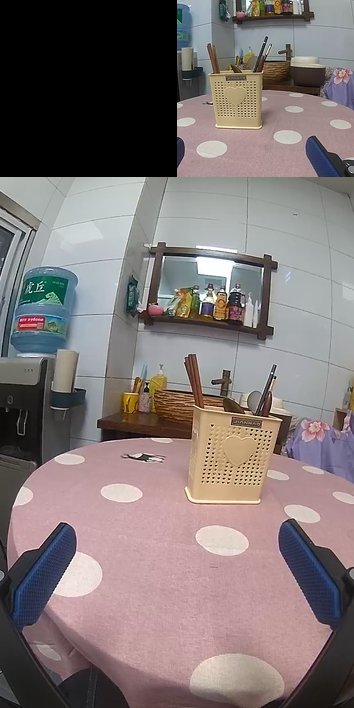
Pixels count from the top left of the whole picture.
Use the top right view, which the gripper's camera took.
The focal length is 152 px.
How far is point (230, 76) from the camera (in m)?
0.379
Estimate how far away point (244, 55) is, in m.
1.483
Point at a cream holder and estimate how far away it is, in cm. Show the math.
Pixel: (236, 101)
Endpoints: (212, 99), (261, 99)
Apparent size = 261 - 212 = 49 px
Actual size ~ 13.2 cm
Depth = focal length * actual size / apparent size = 152 * 13.2 / 49 = 40.9 cm
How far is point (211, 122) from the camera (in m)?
0.465
